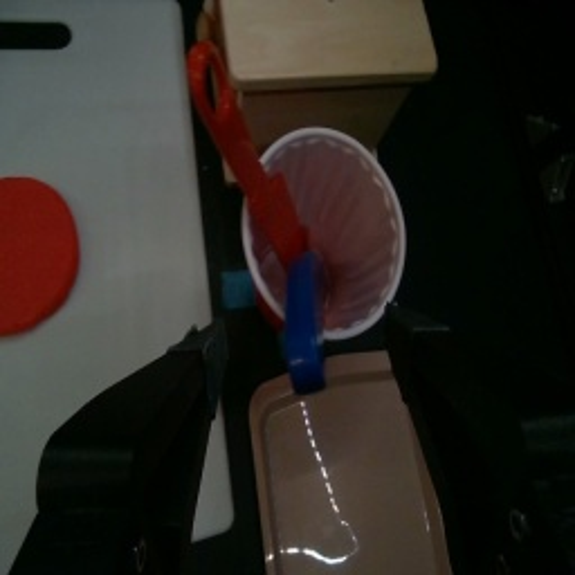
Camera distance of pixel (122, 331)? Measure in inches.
around 10.9 in

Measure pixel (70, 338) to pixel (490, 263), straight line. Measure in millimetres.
around 399 mm

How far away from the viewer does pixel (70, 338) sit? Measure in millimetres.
around 268 mm

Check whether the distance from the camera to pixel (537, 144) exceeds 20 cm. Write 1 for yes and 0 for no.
1

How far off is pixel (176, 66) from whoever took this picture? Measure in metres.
around 0.341 m

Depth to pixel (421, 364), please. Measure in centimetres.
around 11.6 cm

